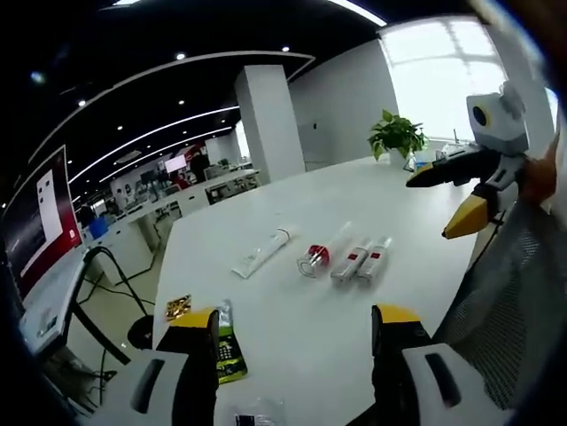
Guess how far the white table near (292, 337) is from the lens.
219 millimeters
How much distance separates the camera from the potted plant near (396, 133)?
899 millimeters
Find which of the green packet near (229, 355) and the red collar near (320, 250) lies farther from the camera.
The red collar
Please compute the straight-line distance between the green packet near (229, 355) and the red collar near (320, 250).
236 millimeters
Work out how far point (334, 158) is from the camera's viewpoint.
3192 millimeters
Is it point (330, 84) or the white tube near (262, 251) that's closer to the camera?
The white tube near (262, 251)
